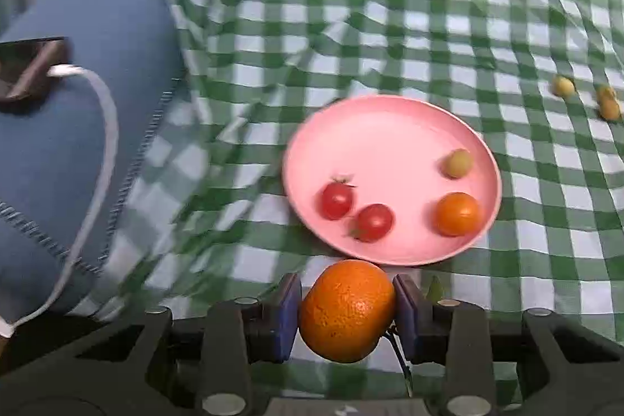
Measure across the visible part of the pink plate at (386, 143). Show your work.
True span ≈ 20.1 cm
Edges: (285, 154), (498, 207)
Span in the image = √((498 − 285)² + (207 − 154)²) = 219 px
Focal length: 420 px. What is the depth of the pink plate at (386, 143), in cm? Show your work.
Depth = focal length × true span / span in the image = 420 × 20.1 / 219 = 38.5 cm
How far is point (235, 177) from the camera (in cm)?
39.7
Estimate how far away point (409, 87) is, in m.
0.497
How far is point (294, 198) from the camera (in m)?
0.357
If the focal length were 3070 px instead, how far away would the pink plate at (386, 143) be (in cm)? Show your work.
Depth = focal length × true span / span in the image = 3070 × 20.1 / 219 = 281.8 cm
